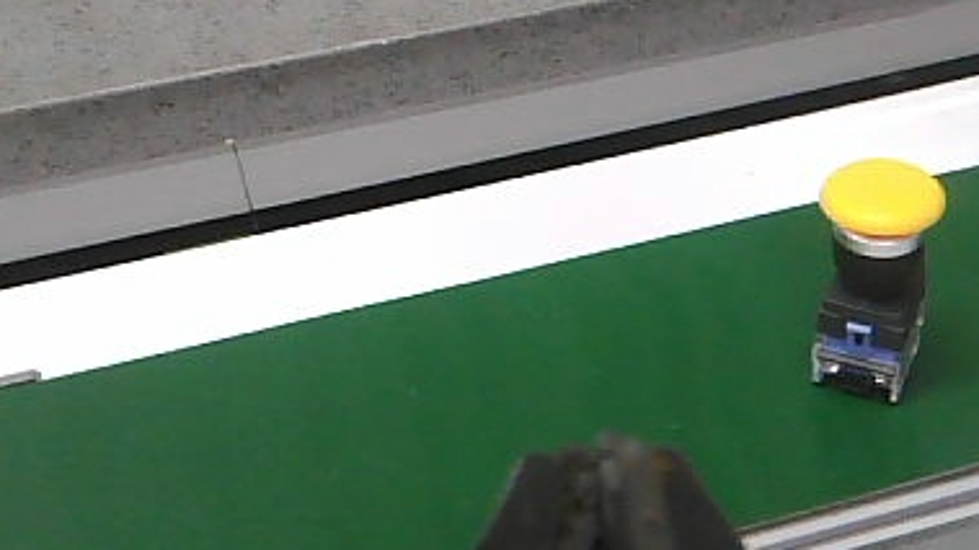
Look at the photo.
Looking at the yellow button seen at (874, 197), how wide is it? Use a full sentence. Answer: The yellow button seen at (874, 197) has a width of 3.7 centimeters.
